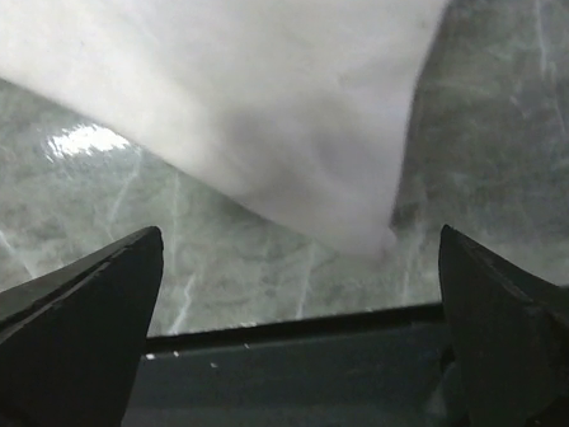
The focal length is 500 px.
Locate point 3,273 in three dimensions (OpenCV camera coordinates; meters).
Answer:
(-0.113, 0.024, 0.208)

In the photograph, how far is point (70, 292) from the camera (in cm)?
10.0

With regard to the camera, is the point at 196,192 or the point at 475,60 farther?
the point at 196,192

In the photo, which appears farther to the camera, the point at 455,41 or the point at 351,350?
the point at 351,350

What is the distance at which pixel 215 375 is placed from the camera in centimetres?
21.6

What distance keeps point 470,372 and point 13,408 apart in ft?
0.30

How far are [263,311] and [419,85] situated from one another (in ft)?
0.34

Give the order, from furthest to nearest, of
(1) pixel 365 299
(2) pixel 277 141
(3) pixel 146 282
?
(1) pixel 365 299, (2) pixel 277 141, (3) pixel 146 282

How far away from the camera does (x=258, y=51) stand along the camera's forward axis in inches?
5.96

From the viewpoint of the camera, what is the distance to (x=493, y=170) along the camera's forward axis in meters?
0.16

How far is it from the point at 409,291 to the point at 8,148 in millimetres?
154

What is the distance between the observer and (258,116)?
16.1 centimetres

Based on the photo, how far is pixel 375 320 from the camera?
19.4 centimetres

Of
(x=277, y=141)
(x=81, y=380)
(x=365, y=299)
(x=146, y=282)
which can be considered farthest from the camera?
(x=365, y=299)

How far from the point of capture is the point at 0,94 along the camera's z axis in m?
0.17

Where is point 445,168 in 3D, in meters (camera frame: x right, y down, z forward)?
(0.053, -0.015, 0.161)

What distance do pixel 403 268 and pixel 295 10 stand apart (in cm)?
9.7

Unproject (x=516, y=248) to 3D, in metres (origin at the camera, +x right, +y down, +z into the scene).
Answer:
(0.081, 0.012, 0.171)

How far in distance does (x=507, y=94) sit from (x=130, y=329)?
0.13m

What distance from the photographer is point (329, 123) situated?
0.522 ft

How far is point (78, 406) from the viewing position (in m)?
0.10

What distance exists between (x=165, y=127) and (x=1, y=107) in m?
0.06
